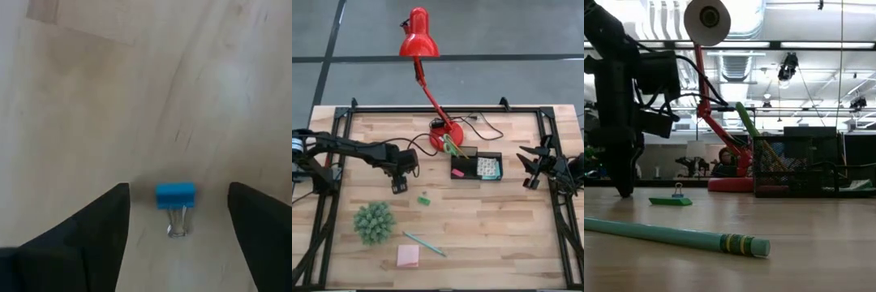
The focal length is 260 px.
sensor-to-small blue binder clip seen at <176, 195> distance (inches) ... 4.0
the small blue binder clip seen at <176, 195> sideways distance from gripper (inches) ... 0.1 to the left
